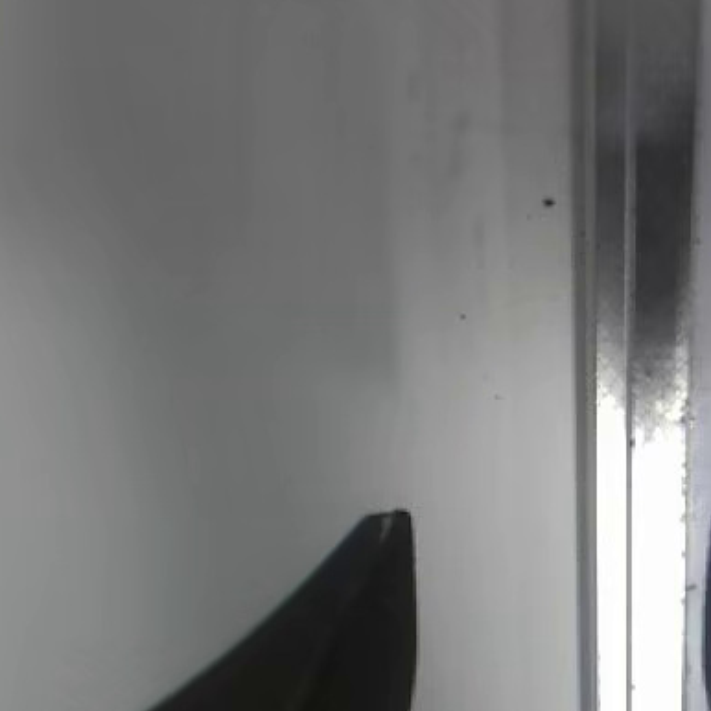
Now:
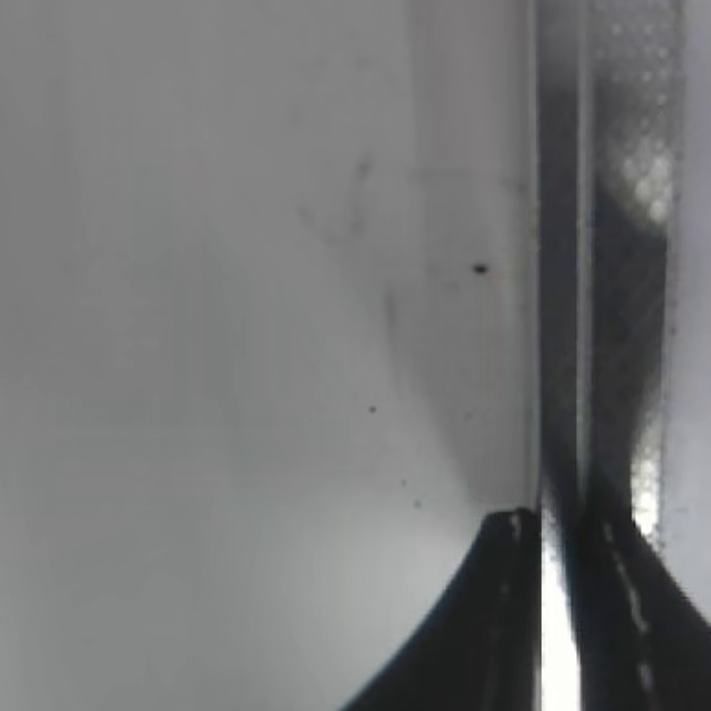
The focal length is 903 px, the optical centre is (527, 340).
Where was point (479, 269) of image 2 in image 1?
[548, 203]
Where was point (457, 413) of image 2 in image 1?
[530, 317]
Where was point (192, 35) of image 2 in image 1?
[343, 23]
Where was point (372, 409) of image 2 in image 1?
[464, 314]
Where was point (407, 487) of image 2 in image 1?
[490, 379]
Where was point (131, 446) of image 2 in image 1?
[278, 345]
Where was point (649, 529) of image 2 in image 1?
[680, 413]
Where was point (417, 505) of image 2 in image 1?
[496, 395]
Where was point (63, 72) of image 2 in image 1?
[247, 52]
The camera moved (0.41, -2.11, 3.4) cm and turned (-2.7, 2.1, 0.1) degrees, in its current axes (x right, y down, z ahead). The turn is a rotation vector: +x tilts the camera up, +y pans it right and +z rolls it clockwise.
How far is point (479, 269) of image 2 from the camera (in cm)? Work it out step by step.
Same point in image 1: (548, 203)
Lens distortion: small
With the camera's turn undone = (548, 203) rotated by (2.7, -2.1, -0.1) degrees = (515, 159)
Parallax in y = 159 - 269 = -110 px
Pixels from centre = 159 - 340 = -181 px
Depth = (focal length × move down - pixels from centre × move ahead) / parallax = (903 × (-2.11) - (-181) × 3.4) / (-110) = (-1905.33 - (-615.4)) / (-110) = -1289.93 / (-110) = 11.7 cm
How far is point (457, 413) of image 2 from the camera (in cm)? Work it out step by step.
Same point in image 1: (530, 317)
Lens distortion: small
With the camera's turn undone = (530, 317) rotated by (2.7, -2.1, -0.1) degrees = (497, 274)
Parallax in y = 274 - 413 = -139 px
Pixels from centre = 274 - 340 = -66 px
Depth = (focal length × move down - pixels from centre × move ahead) / parallax = (903 × (-2.11) - (-66) × 3.4) / (-139) = (-1905.33 - (-224.4)) / (-139) = -1680.93 / (-139) = 12.1 cm
